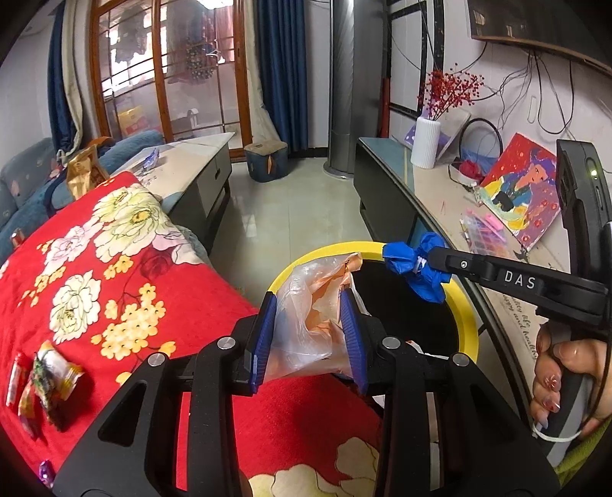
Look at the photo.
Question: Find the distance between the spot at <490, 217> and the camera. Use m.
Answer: 0.499 metres.

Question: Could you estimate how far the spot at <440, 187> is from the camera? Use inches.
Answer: 27.3 inches.

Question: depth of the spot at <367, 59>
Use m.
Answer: 1.181 metres.

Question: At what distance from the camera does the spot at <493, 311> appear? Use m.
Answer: 0.330 metres.

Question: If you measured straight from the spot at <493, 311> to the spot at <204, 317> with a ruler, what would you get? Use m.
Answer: 0.476 metres.

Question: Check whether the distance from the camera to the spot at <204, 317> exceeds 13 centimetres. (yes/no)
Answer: Yes.

